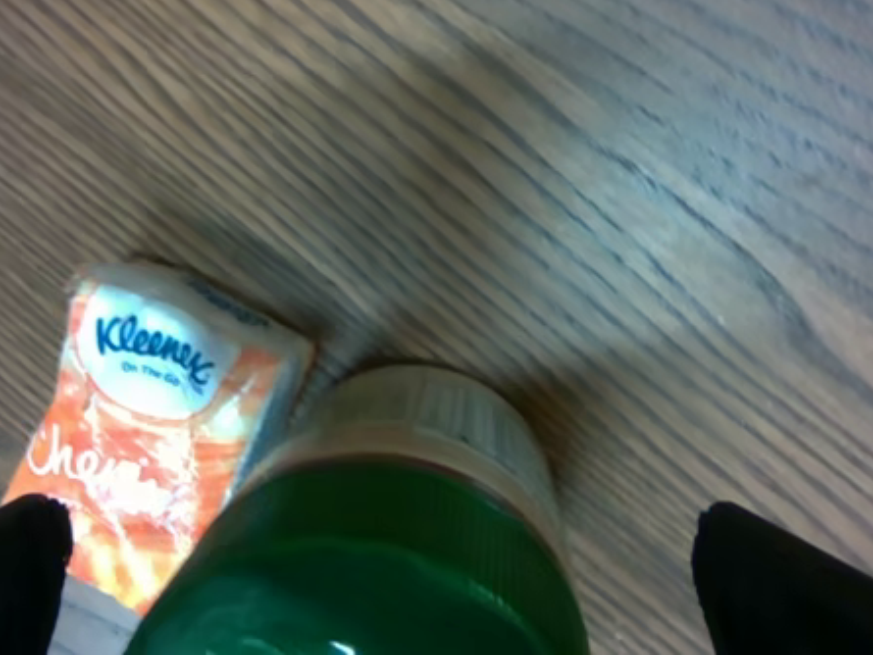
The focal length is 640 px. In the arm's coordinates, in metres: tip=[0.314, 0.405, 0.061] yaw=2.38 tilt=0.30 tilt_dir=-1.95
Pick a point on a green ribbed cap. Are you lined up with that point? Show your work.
Green ribbed cap: at (365, 559)
Where the gripper would land: (391, 532)
Error right in the image ≈ -0.001 m
Error up in the image ≈ 0.006 m, after correcting for the viewing angle (in raw pixels, the point is below the landing spot)
Image right, in the arm's axes = (cos(yaw), sin(yaw)) = (cos(2.38), sin(2.38)) = (-0.724, 0.690)
Image up, in the arm's axes = (-sin(yaw), cos(yaw)) = (-0.690, -0.724)
Move = error right × image right + error up × image up = -0.001 × (-0.724, 0.690) + 0.006 × (-0.690, -0.724) = (-0.003, -0.005) m
Goal = tip + move = (0.314, 0.405) + (-0.003, -0.005) = (0.311, 0.400) m
Length of the move = √((-0.003)² + (-0.005)²) = 0.006 m
Lined up (within 0.02 m)? 0.006 < 0.02, so yes
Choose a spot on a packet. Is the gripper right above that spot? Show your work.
Packet: at (183, 369)
Where the gripper would land: (391, 532)
Error right in the image ≈ -0.050 m
Error up in the image ≈ 0.013 m
Image right, in the arm's axes = (cos(yaw), sin(yaw)) = (cos(2.38), sin(2.38)) = (-0.724, 0.690)
Image up, in the arm's axes = (-sin(yaw), cos(yaw)) = (-0.690, -0.724)
Move = error right × image right + error up × image up = -0.050 × (-0.724, 0.690) + 0.013 × (-0.690, -0.724) = (0.027, -0.044) m
Goal = tip + move = (0.314, 0.405) + (0.027, -0.044) = (0.341, 0.361) m
Length of the move = √(0.027² + (-0.044)²) = 0.052 m
Lined up (within 0.02 m)? 0.052 ≥ 0.02, so no
